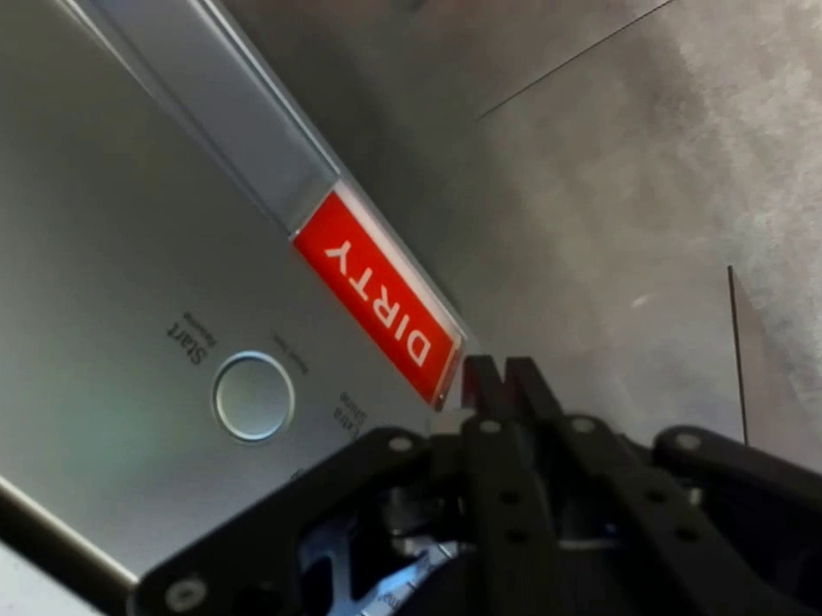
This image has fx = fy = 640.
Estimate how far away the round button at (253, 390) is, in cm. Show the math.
Real span ≈ 2.2 cm
Edges: (253, 351), (253, 442)
Span in the image = 442 - 351 = 91 px
Depth = focal length · real span / span in the image = 640 · 2.2 / 91 = 15.5 cm
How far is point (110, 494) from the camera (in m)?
0.133
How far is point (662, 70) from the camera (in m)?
0.711
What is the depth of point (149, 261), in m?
0.148
